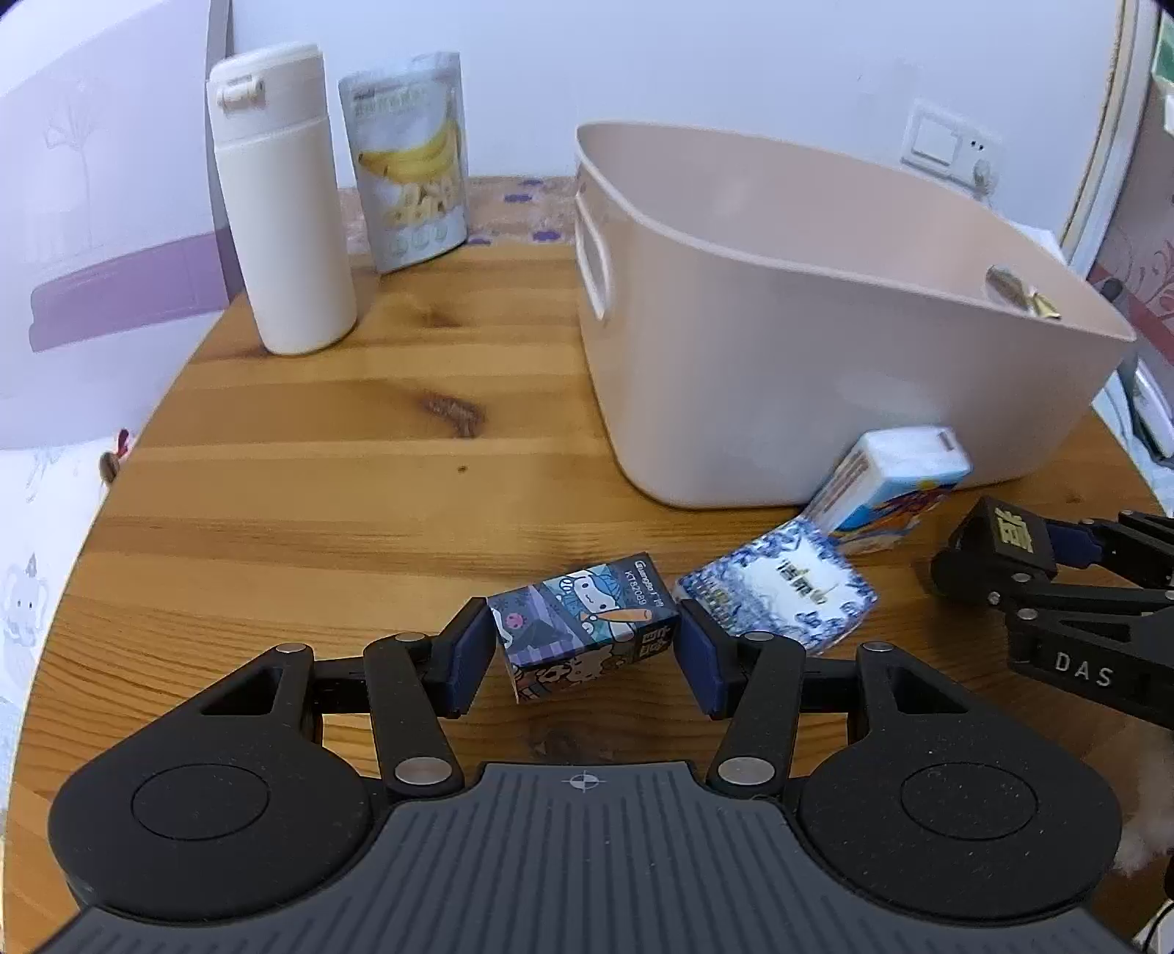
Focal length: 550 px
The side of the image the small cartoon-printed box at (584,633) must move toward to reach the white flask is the left.
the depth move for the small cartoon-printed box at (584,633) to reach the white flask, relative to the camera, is farther
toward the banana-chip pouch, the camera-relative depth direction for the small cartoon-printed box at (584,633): farther
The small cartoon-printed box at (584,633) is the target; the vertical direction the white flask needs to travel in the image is down.
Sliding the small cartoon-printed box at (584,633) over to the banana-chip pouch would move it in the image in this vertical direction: up.
